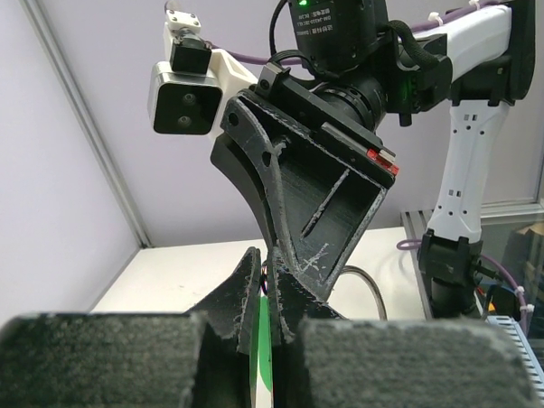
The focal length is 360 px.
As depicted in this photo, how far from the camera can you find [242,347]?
0.044 m

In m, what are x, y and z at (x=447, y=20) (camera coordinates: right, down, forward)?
(0.188, -0.196, 0.382)

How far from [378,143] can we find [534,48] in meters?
0.383

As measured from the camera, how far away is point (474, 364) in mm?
31

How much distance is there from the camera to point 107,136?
0.905 metres

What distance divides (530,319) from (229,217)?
0.675 m

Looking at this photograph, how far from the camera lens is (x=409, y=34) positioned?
0.896 feet

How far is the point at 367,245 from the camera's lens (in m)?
0.780

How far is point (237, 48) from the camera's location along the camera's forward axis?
74.5 centimetres

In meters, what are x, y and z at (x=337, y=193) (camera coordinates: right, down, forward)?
(0.035, -0.006, 0.193)

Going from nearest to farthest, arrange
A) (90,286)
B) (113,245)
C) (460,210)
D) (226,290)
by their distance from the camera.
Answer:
(226,290)
(460,210)
(90,286)
(113,245)

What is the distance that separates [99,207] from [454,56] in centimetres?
84.6

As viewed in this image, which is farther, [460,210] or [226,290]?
[460,210]

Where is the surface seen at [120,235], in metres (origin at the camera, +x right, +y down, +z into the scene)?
(-0.417, 0.086, 0.964)

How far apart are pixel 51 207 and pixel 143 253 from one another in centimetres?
27.7

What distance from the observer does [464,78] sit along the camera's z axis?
46.0cm

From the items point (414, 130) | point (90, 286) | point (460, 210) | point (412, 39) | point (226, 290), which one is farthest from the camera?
point (90, 286)

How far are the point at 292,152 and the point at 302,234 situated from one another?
0.172ft

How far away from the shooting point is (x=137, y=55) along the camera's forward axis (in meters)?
0.788

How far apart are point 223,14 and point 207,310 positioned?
76.1cm

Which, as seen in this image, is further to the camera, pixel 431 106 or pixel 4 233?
pixel 4 233

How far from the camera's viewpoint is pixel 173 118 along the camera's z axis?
231mm

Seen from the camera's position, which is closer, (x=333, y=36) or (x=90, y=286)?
(x=333, y=36)
